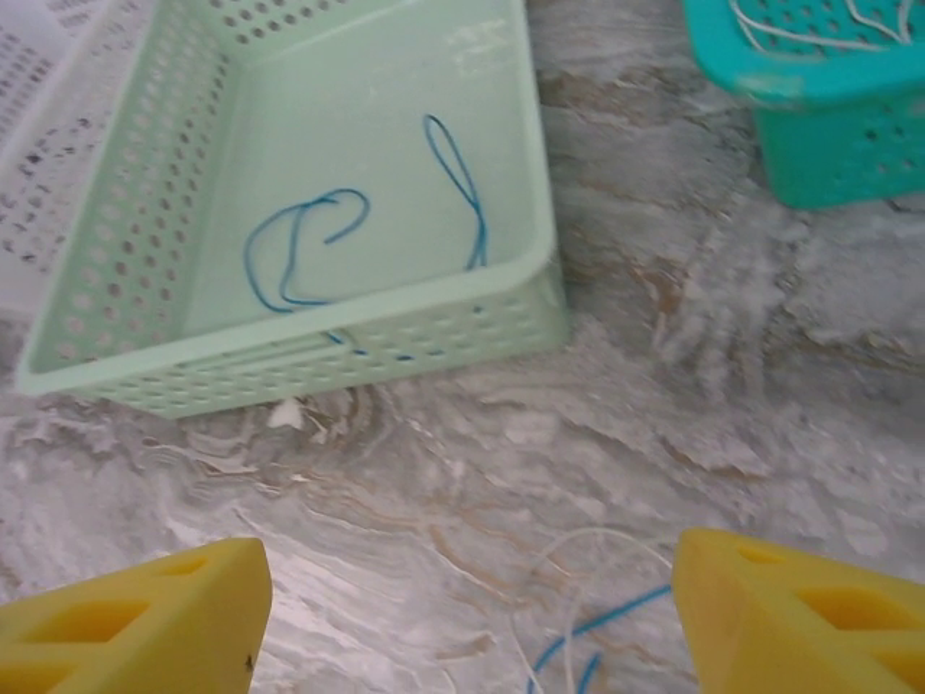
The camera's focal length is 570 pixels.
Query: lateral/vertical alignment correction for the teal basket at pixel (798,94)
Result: right 89 mm, up 69 mm
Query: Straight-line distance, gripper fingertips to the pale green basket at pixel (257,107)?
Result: about 433 mm
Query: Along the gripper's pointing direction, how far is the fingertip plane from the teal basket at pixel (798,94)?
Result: about 95 mm
